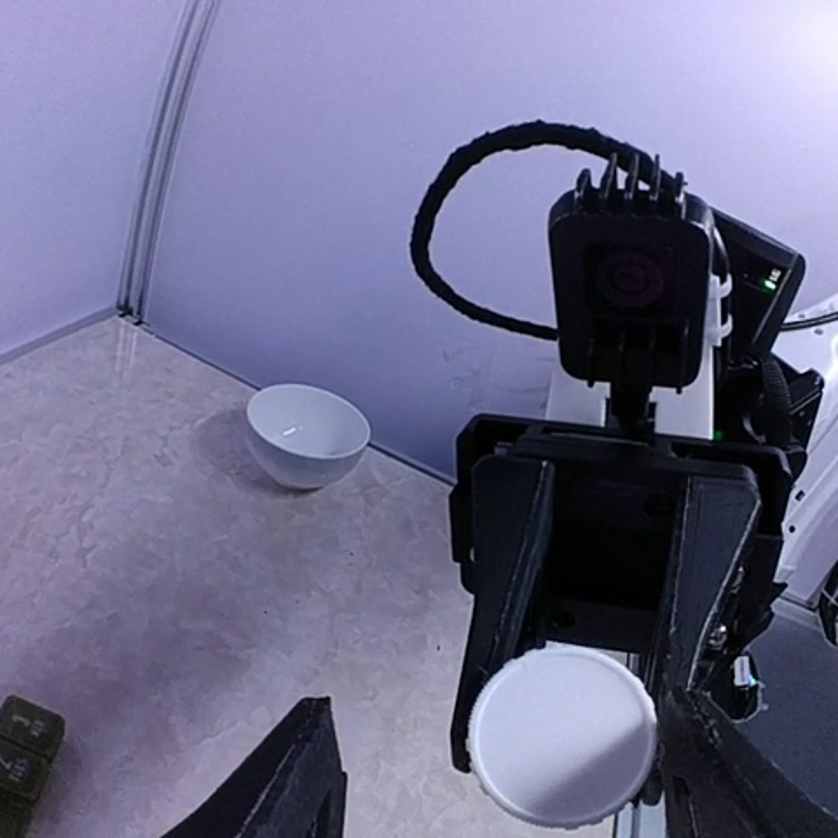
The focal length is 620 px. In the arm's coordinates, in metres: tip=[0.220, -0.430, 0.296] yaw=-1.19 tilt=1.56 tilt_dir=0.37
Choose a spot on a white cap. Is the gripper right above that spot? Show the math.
White cap: pixel (564, 720)
Where the gripper would land: (502, 724)
Gap right in the image ~ 0.005 m
Gap up in the image ~ -0.005 m
Image right, in the arm's axes = (cos(yaw), sin(yaw)) = (cos(-1.19), sin(-1.19)) = (0.372, -0.928)
Image up, in the arm's axes = (-sin(yaw), cos(yaw)) = (0.928, 0.372)
Move = gap right * image right + gap up * image up = 0.005 * (0.372, -0.928) + (-0.005) * (0.928, 0.372) = (-0.003, -0.007) m
Goal = tip + move = (0.220, -0.430) + (-0.003, -0.007) = (0.217, -0.437) m
Length of the move = sqrt((-0.003)**2 + (-0.007)**2) = 0.008 m
Lined up (within 0.02 m)? 0.008 < 0.02, so yes
